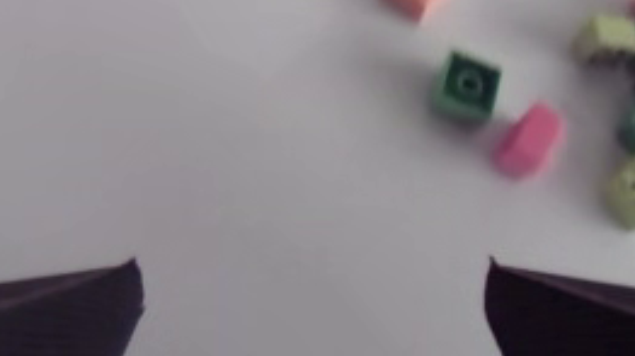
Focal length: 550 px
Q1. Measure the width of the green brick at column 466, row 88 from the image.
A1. 4cm

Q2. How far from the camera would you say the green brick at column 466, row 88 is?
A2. 29cm

